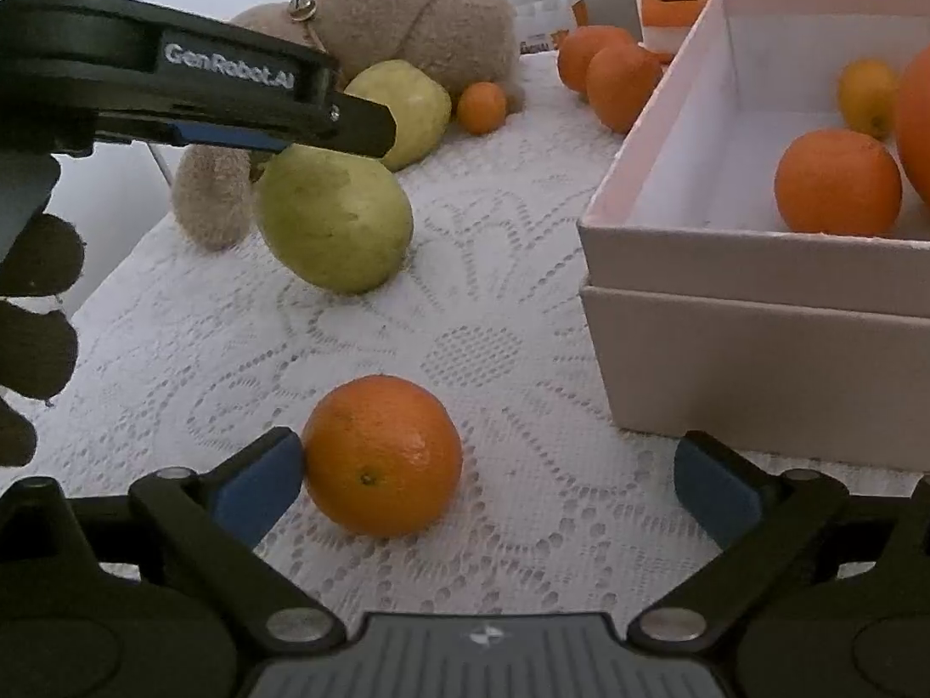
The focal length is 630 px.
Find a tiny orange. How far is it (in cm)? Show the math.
Pixel: (481, 108)
Endpoints: (481, 82), (481, 134)
Size in the image = 134 - 82 = 52 px
Physical size ~ 3.0 cm
Depth = focal length * physical size / size in the image = 630 * 3.0 / 52 = 36.3 cm
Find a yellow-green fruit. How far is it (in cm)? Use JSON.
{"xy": [335, 216], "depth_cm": 23.4}
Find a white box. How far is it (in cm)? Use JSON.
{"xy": [863, 350], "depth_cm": 11.2}
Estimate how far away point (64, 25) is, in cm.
8.6
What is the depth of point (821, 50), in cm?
24.2
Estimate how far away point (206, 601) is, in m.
0.062
